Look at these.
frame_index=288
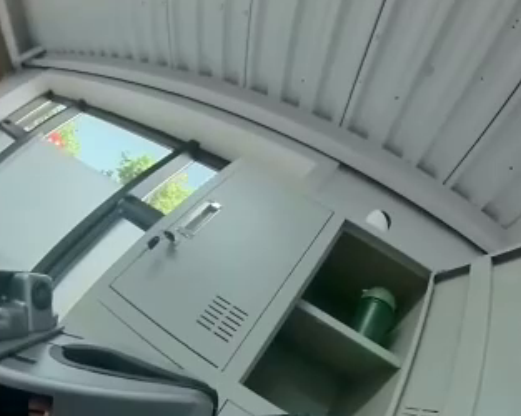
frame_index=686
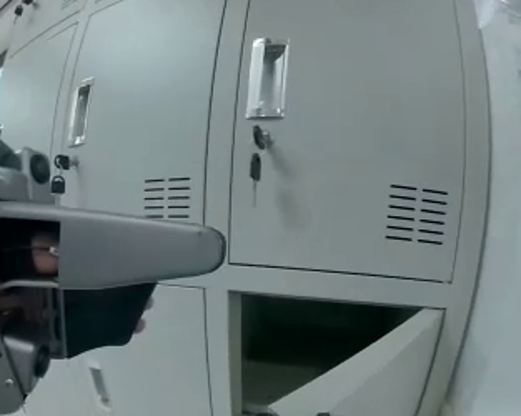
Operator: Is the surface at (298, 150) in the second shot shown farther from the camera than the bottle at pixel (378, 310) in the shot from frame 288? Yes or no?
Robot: No
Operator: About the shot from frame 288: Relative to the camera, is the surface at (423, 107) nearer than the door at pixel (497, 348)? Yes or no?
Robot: No
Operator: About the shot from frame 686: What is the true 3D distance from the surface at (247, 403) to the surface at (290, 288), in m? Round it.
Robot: 0.23 meters
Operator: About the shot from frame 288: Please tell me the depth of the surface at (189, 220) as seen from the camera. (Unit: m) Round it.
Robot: 0.52 meters
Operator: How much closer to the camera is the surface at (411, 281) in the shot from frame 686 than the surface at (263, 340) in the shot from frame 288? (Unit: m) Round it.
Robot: 0.12 meters
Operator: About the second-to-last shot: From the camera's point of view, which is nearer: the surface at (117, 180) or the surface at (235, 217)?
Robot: The surface at (235, 217)
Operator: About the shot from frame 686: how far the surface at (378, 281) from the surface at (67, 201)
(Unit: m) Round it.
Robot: 0.45 meters
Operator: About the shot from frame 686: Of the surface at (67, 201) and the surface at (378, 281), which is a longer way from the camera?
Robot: The surface at (67, 201)
